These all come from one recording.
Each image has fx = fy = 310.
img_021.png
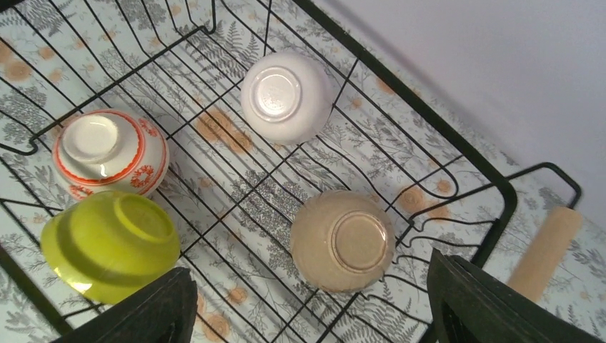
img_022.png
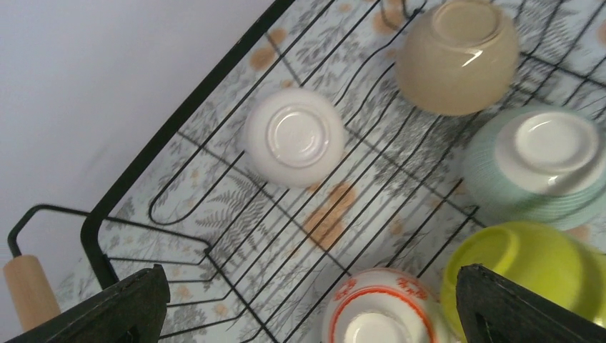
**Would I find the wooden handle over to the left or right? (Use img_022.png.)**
left

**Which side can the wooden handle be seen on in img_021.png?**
right

